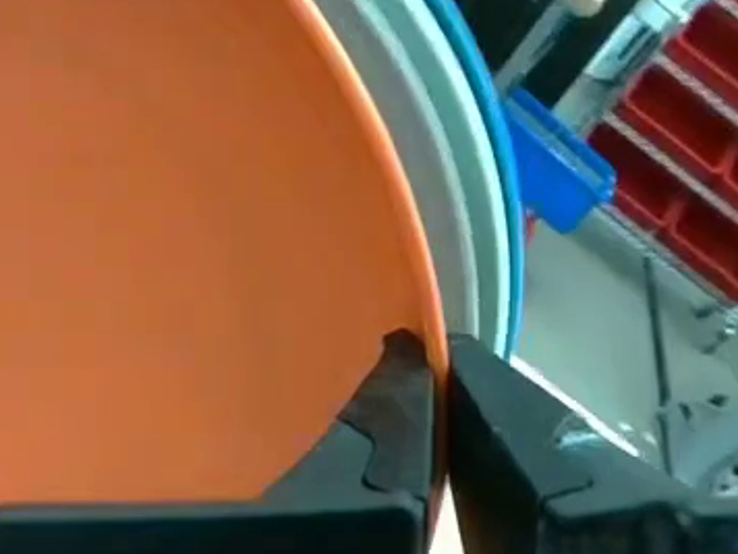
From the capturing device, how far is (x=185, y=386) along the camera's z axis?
13.9 cm

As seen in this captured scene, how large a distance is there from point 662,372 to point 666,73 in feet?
4.418

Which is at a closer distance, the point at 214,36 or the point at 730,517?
the point at 730,517

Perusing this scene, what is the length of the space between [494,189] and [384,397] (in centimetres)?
9.7

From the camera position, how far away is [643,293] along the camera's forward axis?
324.1 cm

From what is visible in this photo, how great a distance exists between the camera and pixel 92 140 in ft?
0.409

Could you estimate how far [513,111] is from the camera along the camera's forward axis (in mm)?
2388

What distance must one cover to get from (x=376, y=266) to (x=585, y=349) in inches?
101.01

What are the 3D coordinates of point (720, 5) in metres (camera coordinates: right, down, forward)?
(1.534, -1.187, 2.861)

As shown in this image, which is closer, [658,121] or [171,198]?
[171,198]

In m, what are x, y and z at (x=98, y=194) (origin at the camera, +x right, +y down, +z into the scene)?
(-0.053, -0.016, 0.129)

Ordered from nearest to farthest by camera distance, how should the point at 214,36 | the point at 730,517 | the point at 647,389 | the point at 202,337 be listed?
the point at 730,517 → the point at 214,36 → the point at 202,337 → the point at 647,389

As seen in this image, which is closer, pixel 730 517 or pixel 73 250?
pixel 730 517

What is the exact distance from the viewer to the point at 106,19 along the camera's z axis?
0.371 ft

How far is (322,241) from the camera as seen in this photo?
0.380 ft

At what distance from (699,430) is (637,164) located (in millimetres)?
1349

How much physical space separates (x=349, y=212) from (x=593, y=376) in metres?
2.473

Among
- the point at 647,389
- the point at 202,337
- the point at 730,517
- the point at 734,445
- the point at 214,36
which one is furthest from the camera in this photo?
the point at 647,389

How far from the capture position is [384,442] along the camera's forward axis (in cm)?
7.0

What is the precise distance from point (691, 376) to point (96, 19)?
3108 millimetres

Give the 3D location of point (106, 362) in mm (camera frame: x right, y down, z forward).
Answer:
(-56, 18, 143)

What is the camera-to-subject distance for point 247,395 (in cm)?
13.4

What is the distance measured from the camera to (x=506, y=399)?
0.082 metres
